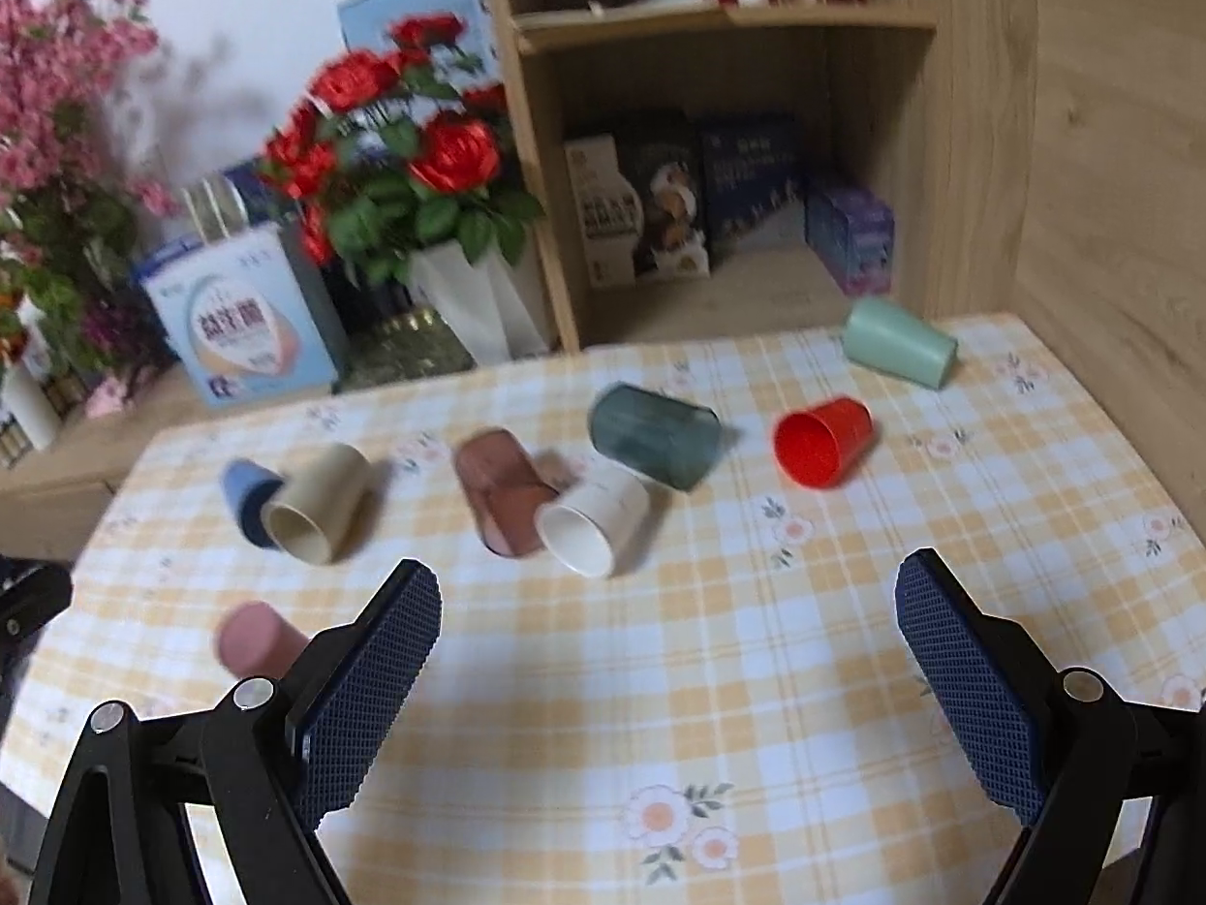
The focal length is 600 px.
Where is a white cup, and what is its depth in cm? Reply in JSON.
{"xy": [594, 516], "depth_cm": 41.0}
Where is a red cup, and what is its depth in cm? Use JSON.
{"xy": [255, 639], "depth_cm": 28.6}
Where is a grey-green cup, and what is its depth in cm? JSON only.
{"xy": [884, 337], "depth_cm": 56.2}
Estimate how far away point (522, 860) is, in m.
0.270
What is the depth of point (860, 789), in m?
0.283
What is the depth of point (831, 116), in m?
0.849
